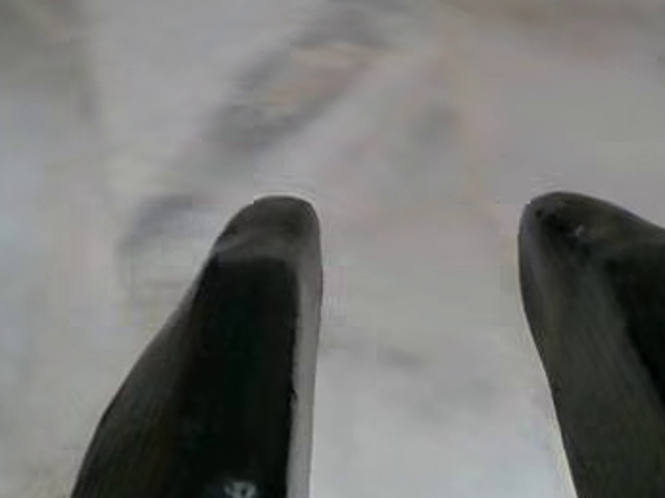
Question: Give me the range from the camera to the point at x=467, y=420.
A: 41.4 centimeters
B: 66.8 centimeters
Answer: B

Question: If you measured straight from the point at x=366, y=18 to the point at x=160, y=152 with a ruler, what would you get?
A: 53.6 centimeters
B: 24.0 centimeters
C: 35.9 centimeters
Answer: B

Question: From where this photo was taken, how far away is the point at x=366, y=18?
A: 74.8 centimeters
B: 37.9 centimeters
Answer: A

